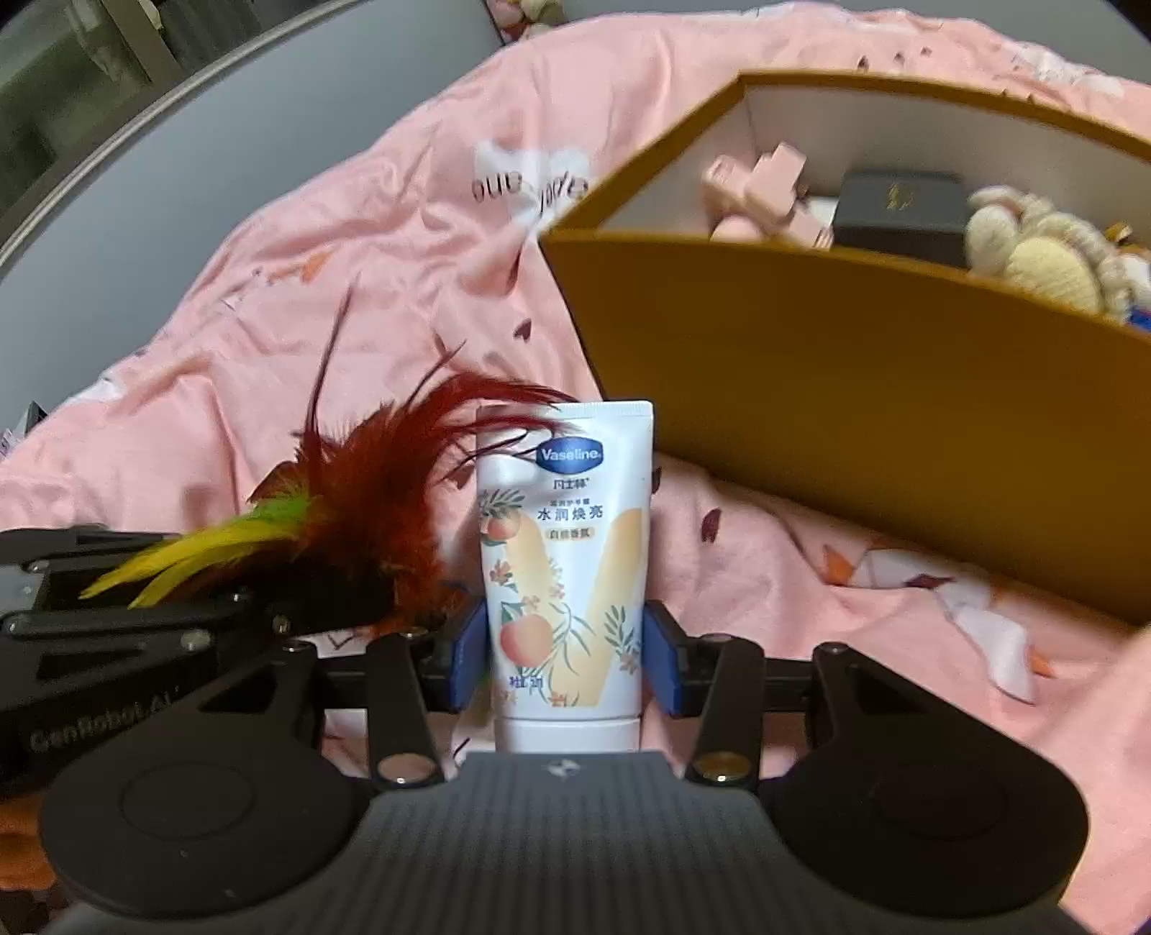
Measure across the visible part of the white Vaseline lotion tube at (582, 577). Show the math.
Real span ≈ 4.0 cm
Edge pixels: (483, 577), (646, 577)
Span in the image = 646 − 483 = 163 px
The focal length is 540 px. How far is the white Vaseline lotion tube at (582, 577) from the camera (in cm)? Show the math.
Depth = focal length × real span ÷ span in the image = 540 × 4.0 ÷ 163 = 13.3 cm
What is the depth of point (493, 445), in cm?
13.5
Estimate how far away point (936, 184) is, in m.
0.21
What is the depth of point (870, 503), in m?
0.17
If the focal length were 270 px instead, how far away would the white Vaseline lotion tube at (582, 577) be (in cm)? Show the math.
Depth = focal length × real span ÷ span in the image = 270 × 4.0 ÷ 163 = 6.6 cm
